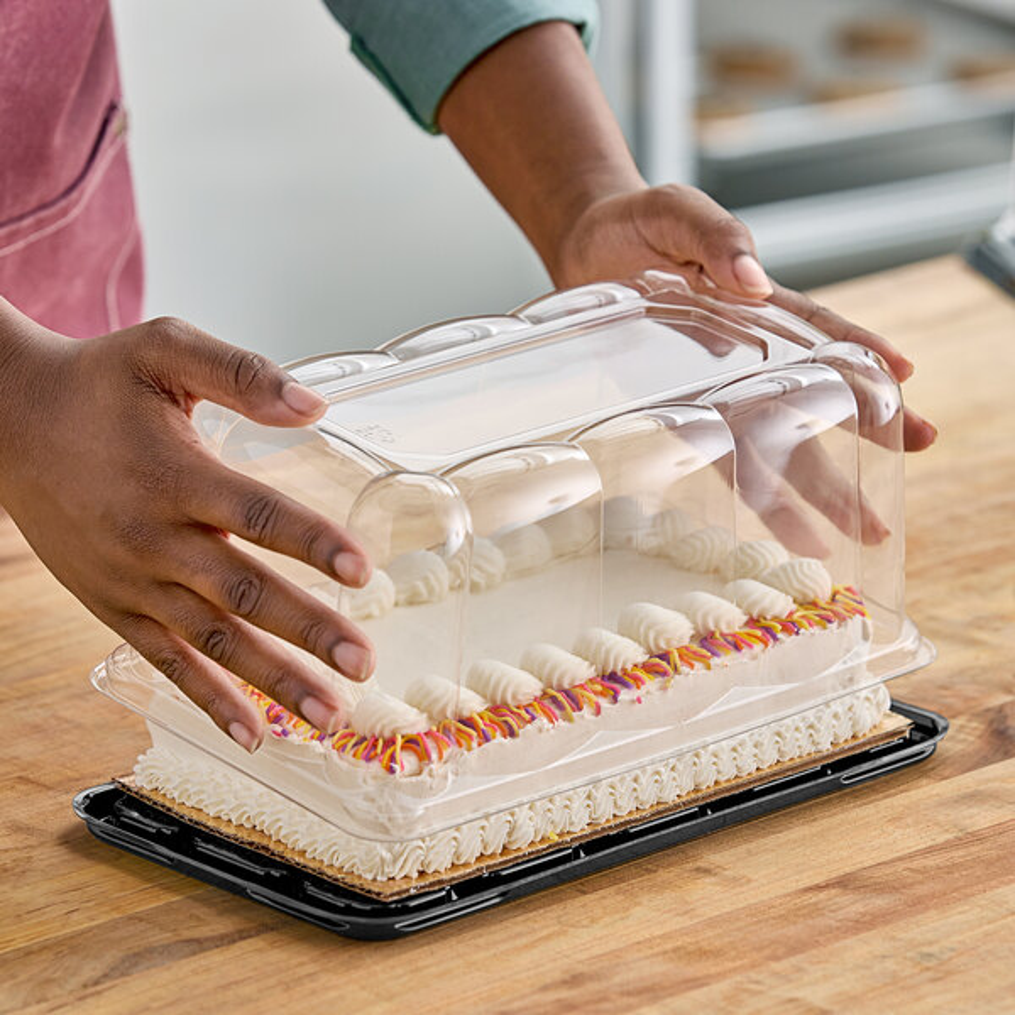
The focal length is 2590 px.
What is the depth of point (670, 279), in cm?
111.9
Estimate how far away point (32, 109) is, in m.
1.287
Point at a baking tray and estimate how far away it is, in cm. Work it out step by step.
Pixel: (467, 892)
Opposite edges: (102, 838), (934, 750)
Size in pixels = √((934 - 102)² + (838 - 750)²) = 837 px
True size ≈ 30.5 cm
Distance from the camera = focal length · true size / size in pixels = 2590 · 30.5 / 837 = 94.4 cm
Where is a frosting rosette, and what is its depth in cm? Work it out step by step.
Pixel: (503, 682)
Opposite edges: (469, 674), (542, 692)
Size in pixels = √((542 - 469)² + (692 - 674)²) = 75 px
True size ≈ 2.7 cm
Distance from the camera = focal length · true size / size in pixels = 2590 · 2.7 / 75 = 93.2 cm
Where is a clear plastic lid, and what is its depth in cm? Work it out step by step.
Pixel: (577, 550)
Opposite edges: (131, 706), (895, 428)
Size in pixels = √((895 - 131)² + (706 - 428)²) = 813 px
True size ≈ 30.9 cm
Distance from the camera = focal length · true size / size in pixels = 2590 · 30.9 / 813 = 98.4 cm
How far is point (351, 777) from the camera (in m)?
0.907
